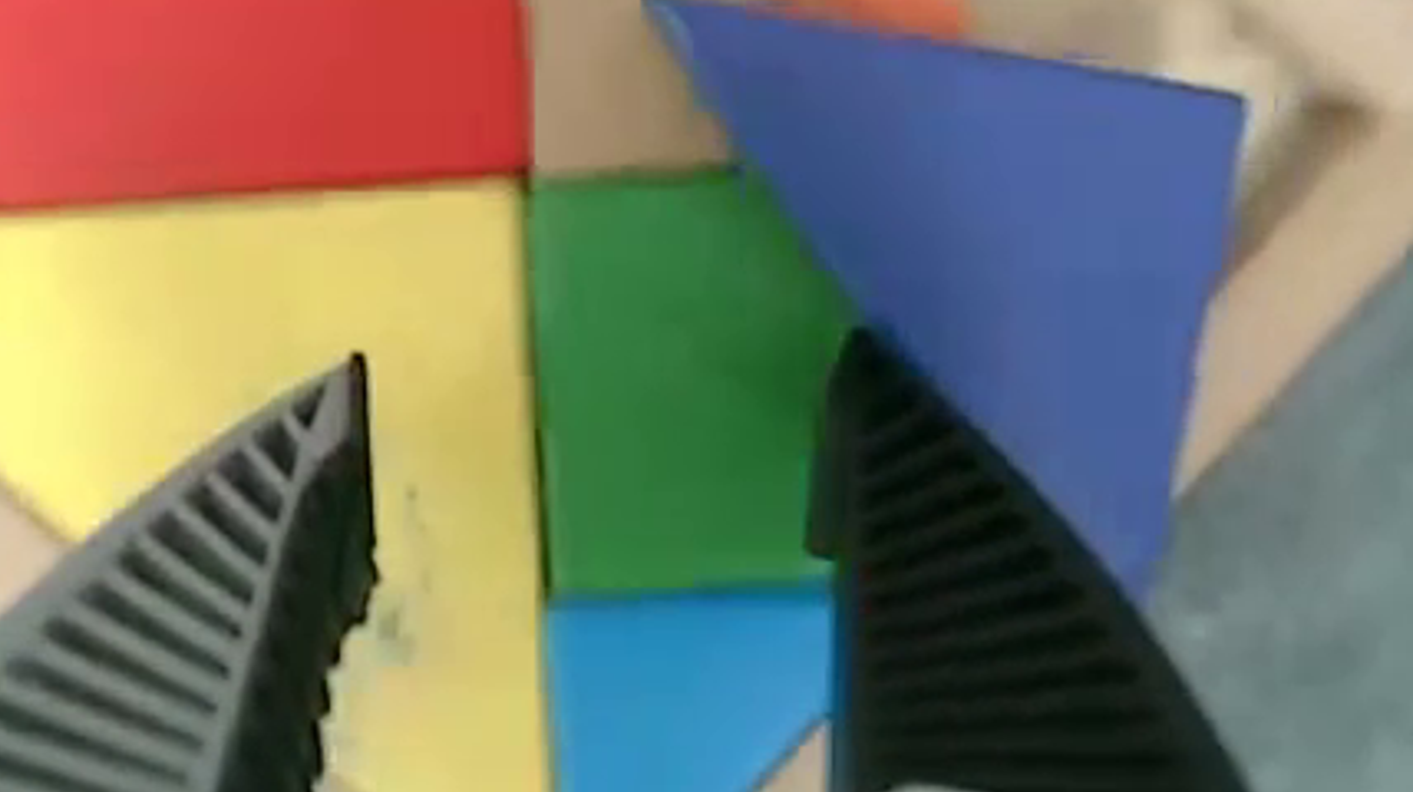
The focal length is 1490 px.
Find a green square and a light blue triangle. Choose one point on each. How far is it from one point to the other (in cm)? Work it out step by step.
Green square: pixel (691, 325), depth ≈ 12.9 cm
Light blue triangle: pixel (685, 694), depth ≈ 13.1 cm
Gap in the image plane ≈ 3.3 cm
Depth gap = 13.1 - 12.9 = 0.2 cm
Straight-line distance = √(gap in the image plane² + depth gap²) = √(3.3² + 0.2²) = 3.3 cm
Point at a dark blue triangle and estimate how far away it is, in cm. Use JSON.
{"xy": [1021, 216], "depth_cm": 12.1}
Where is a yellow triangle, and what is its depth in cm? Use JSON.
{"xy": [77, 348], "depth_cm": 13.3}
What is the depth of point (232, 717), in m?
0.09
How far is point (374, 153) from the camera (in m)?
0.13
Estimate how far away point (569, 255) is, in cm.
12.9
